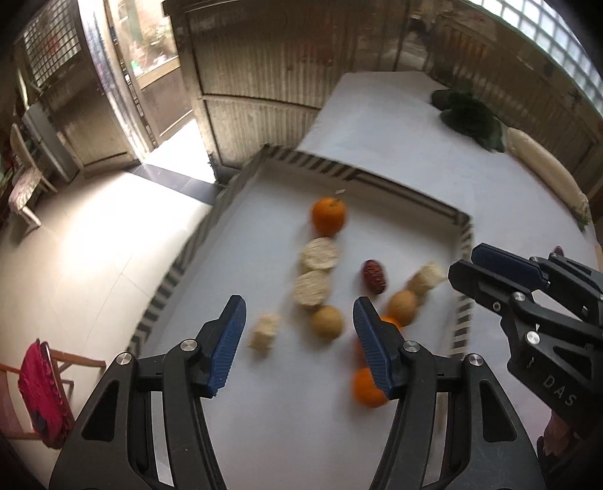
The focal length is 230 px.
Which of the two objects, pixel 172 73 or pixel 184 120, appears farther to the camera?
pixel 184 120

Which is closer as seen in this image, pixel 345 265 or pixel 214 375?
pixel 214 375

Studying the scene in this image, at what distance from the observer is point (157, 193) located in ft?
4.15

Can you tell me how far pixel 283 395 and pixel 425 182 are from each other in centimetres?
27.0

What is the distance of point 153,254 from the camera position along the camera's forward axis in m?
1.06

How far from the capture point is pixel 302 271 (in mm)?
184

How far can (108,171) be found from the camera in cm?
139.7

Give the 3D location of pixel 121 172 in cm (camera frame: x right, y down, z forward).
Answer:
(-142.2, -59.3, 138.8)

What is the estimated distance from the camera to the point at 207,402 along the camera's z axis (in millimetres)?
137

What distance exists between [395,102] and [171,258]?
3.742 feet

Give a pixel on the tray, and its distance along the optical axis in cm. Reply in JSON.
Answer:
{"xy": [312, 160], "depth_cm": 21.5}

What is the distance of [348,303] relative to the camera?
0.18m

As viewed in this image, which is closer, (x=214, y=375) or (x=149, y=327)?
(x=214, y=375)

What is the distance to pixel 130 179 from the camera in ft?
4.39

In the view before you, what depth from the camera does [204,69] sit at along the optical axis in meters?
0.66

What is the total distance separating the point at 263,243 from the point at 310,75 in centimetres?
65.3

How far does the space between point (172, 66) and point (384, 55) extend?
1.66 metres

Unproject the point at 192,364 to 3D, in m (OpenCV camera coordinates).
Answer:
(-0.038, 0.042, 0.069)
